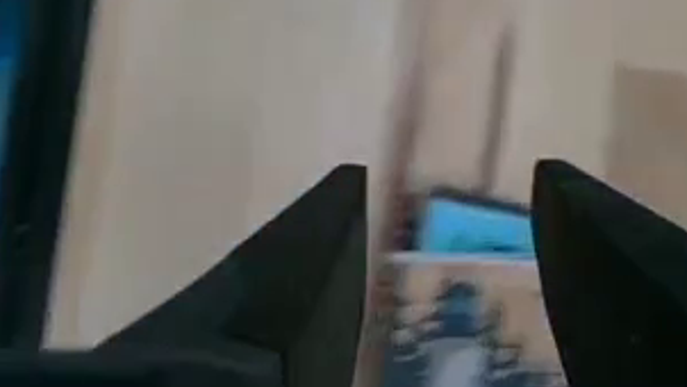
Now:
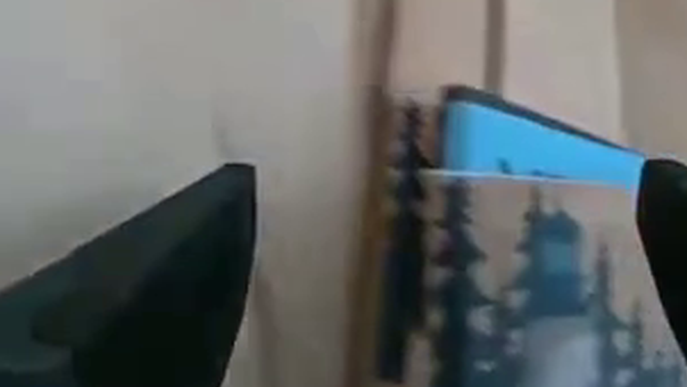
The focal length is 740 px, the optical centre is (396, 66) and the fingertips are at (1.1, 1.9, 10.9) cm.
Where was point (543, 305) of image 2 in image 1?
[445, 330]
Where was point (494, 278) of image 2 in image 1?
[416, 314]
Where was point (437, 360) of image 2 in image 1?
[380, 352]
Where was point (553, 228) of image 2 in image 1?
[462, 289]
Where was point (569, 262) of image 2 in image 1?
[470, 309]
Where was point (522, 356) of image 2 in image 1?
[426, 356]
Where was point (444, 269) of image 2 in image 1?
[387, 308]
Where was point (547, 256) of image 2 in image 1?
[455, 304]
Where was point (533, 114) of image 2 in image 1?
[496, 203]
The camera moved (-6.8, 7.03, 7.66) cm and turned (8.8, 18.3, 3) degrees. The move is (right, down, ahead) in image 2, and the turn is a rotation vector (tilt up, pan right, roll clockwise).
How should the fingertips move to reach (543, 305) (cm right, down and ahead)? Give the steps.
Same point in image 1: (445, 330)
Lens distortion: small
Corrected for the turn = (445, 330) rotated by (-8.8, -18.3, -3) degrees = (218, 481)
Disparity in x = 218 - 543 = -325 px
Pixels from centre = 218 - 396 = -178 px
Depth = (focal length * move right - pixels from centre * move ahead) / disparity = (740 * (-6.8) - (-178) * 7.66) / (-325) = (-5032 - (-1363.48)) / (-325) = -3668.52 / (-325) = 11.3 cm
Right of the camera = (x - centre x) * depth / focal length = (543 - 396) * 11.3 / 740 = 2.2 cm
Down from the camera = (y - centre y) * depth / focal length = (305 - 66) * 11.3 / 740 = 3.6 cm
From the fingertips = (right, down, depth) - fingertips = (2.2, 3.6, 11.3) - (1.1, 1.9, 10.9) = (1.1, 1.7, 0.4) cm
Would closing now pinch that exact spot? no
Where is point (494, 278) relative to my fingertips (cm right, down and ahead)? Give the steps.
Same point in image 1: (416, 314)
Lens distortion: small
Corrected for the turn = (416, 314) rotated by (-8.8, -18.3, -3) degrees = (184, 468)
Disparity in x = 184 - 494 = -310 px
Pixels from centre = 184 - 396 = -212 px
Depth = (focal length * move right - pixels from centre * move ahead) / disparity = (740 * (-6.8) - (-212) * 7.66) / (-310) = (-5032 - (-1623.92)) / (-310) = -3408.08 / (-310) = 11.0 cm
Right of the camera = (x - centre x) * depth / focal length = (494 - 396) * 11.0 / 740 = 1.5 cm
Down from the camera = (y - centre y) * depth / focal length = (278 - 66) * 11.0 / 740 = 3.2 cm
From the fingertips = (right, down, depth) - fingertips = (1.5, 3.2, 11.0) - (1.1, 1.9, 10.9) = (0.4, 1.3, 0.1) cm
Would closing now pinch that exact spot? maybe
